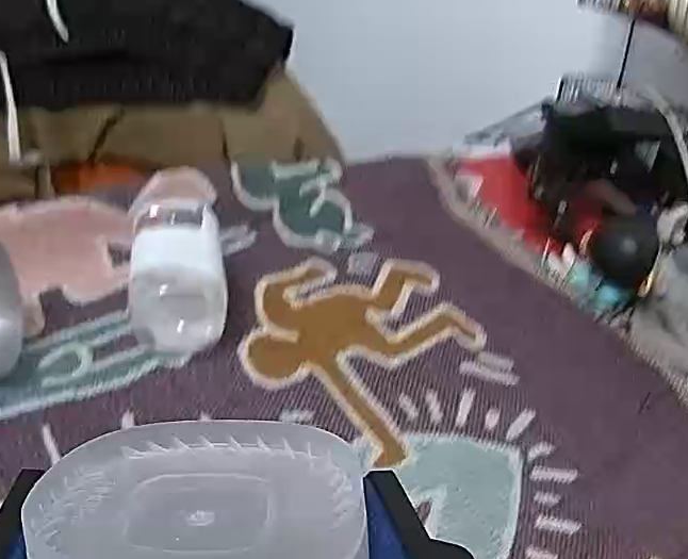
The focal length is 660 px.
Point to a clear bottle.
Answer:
(177,266)

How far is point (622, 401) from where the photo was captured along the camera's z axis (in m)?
0.434

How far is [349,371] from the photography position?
0.425 metres

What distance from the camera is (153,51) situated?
656mm

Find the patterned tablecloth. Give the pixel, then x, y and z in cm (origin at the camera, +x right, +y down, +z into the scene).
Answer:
[518, 426], at (11.5, 9.2, 40.7)

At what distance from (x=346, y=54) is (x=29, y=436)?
1.222 metres

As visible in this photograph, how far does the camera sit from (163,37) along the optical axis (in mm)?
655

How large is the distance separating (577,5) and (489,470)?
781 millimetres

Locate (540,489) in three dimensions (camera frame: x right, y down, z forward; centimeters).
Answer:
(12.1, 12.1, 36.5)

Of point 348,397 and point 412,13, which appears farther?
point 412,13

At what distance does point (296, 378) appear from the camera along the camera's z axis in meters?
0.414

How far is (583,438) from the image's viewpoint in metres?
0.403

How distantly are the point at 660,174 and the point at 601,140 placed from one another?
0.137 meters

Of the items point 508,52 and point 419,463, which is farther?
point 508,52

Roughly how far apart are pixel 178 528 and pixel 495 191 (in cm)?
62.4

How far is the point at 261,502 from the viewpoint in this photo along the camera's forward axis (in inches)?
4.00

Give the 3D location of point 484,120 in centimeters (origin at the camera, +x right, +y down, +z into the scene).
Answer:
(25.6, -27.9, 113.1)

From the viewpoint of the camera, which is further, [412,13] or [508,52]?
[412,13]

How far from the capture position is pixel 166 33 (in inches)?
25.79
